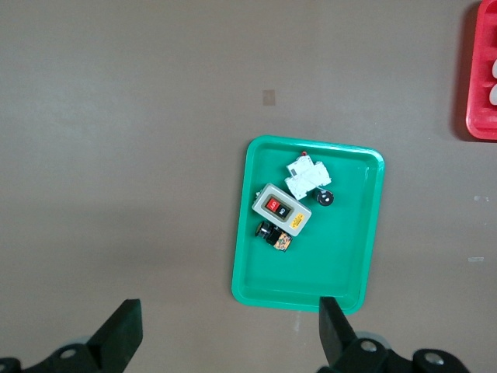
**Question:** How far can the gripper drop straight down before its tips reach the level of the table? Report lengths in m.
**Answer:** 0.432m

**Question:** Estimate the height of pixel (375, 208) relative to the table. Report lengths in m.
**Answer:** 0.026m

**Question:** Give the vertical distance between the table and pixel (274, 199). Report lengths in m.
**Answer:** 0.052m

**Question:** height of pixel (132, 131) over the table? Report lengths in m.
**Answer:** 0.000m

